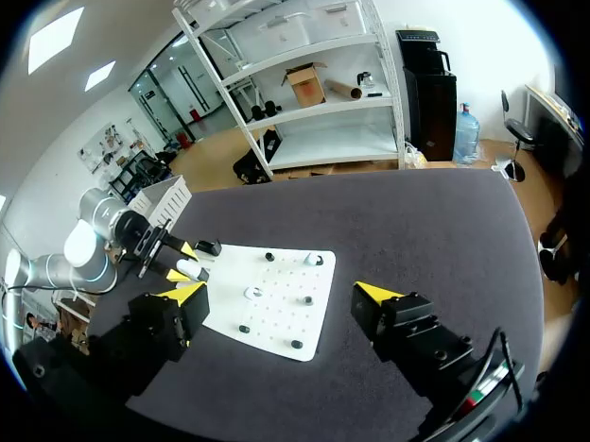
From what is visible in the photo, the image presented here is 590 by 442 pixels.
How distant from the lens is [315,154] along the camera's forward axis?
1.563 m

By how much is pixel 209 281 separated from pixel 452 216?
1.409ft

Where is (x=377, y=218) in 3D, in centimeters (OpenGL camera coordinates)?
(13.3, 0.3, -30.3)

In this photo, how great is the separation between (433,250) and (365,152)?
1310mm

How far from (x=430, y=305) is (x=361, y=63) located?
1692mm

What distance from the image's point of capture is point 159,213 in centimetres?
45.7

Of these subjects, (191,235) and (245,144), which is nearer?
(191,235)

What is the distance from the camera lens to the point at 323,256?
0.289 metres

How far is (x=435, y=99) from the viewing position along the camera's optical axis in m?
0.897

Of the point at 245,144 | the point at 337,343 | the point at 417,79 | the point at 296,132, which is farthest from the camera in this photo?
the point at 245,144

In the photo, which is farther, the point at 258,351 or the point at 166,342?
the point at 258,351

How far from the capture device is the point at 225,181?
2.091 metres

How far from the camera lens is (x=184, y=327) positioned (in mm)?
71

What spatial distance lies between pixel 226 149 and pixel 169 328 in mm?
3062

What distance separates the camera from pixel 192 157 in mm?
3210

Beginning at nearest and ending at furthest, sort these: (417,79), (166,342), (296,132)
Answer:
(166,342), (417,79), (296,132)

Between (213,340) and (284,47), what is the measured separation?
1786 mm

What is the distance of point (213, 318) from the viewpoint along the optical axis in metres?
0.276

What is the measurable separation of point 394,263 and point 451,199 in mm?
163

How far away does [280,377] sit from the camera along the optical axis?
0.648 feet

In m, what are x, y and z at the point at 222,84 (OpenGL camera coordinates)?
(-0.507, 0.979, -1.118)

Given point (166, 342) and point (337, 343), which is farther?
point (337, 343)

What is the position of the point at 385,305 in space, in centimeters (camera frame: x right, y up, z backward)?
(3.8, -3.6, -7.3)
